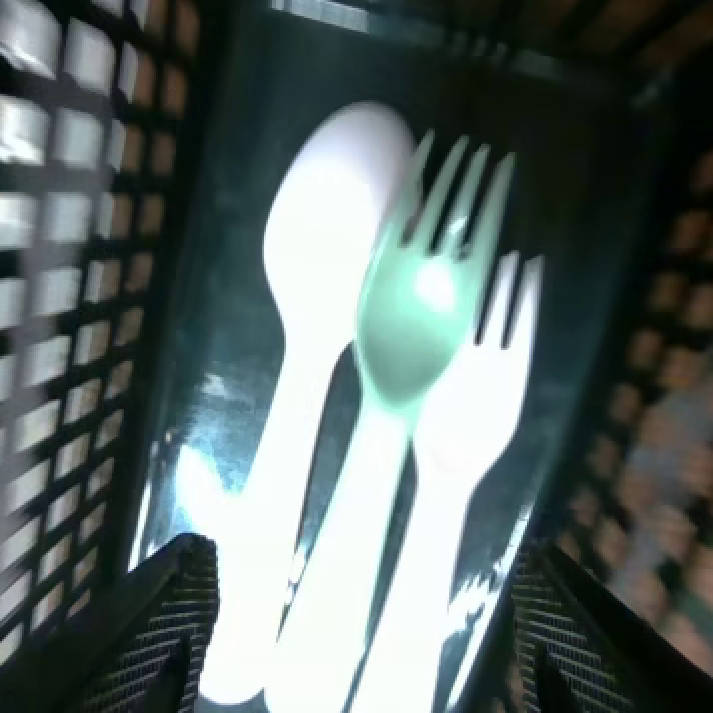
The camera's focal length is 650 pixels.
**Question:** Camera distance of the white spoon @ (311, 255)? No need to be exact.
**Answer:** approx. 12 cm

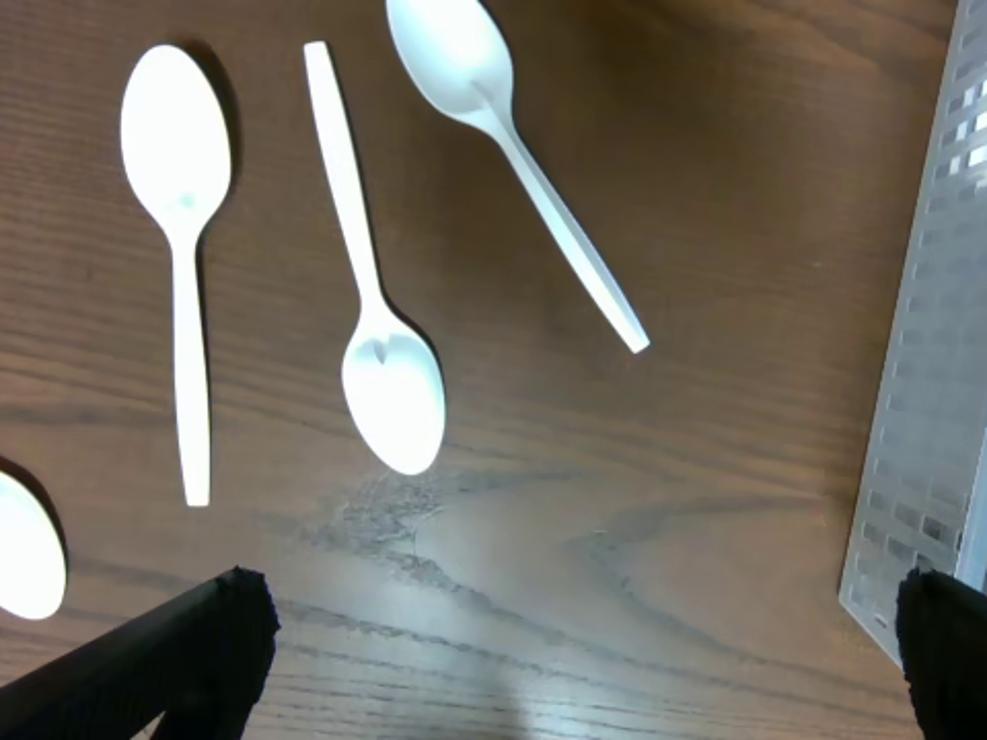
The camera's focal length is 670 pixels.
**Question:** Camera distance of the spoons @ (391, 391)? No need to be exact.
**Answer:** approx. 26 cm

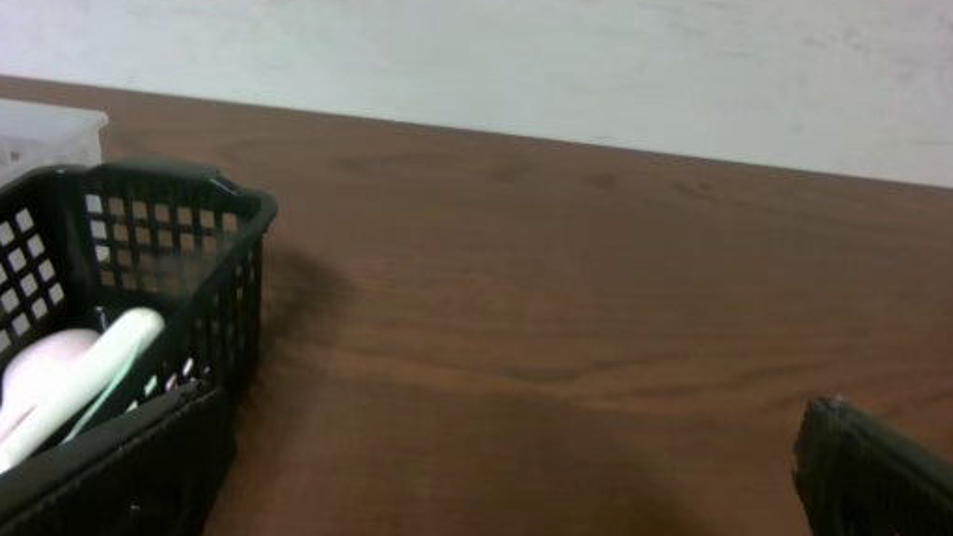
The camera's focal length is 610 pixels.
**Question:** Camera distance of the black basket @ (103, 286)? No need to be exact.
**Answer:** approx. 33 cm

